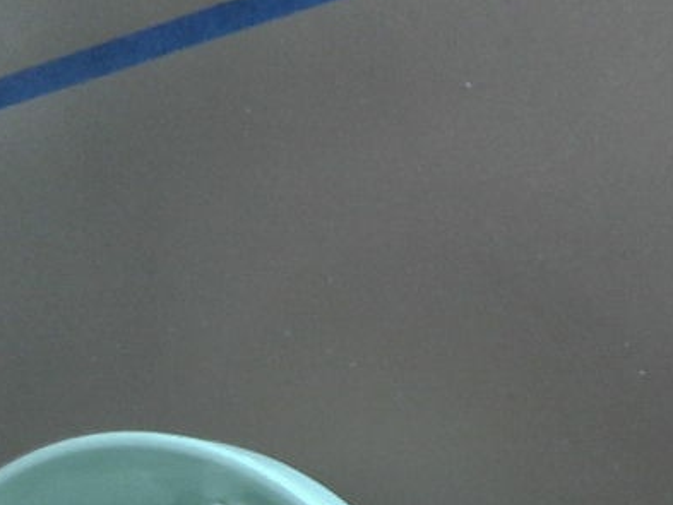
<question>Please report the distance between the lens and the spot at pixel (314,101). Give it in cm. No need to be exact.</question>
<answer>About 23 cm.</answer>
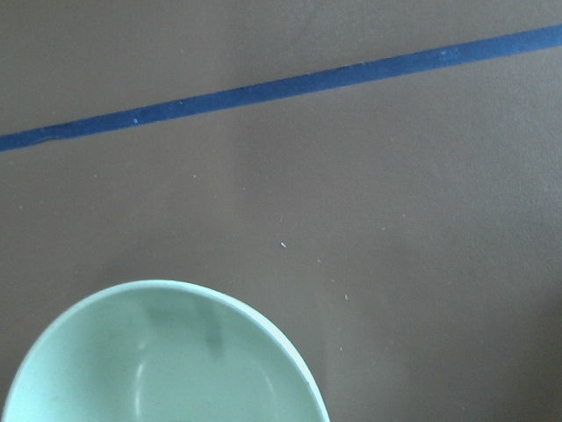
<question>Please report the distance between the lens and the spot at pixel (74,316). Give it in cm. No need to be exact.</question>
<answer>About 17 cm.</answer>
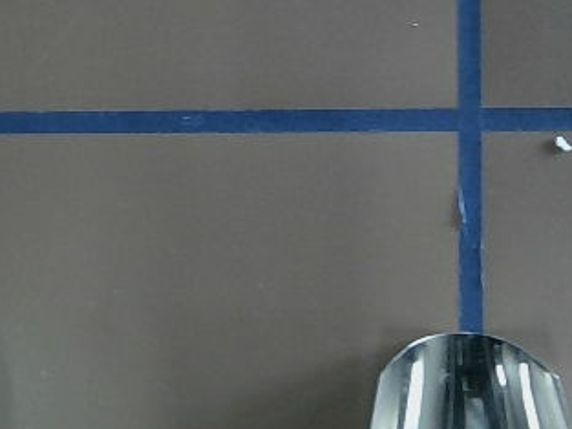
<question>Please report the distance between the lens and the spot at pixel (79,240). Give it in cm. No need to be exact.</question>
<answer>About 38 cm.</answer>
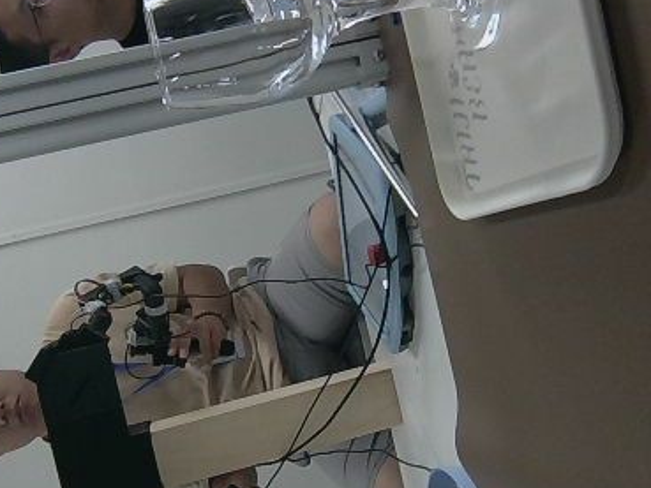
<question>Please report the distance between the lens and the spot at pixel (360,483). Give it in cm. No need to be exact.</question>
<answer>About 150 cm.</answer>
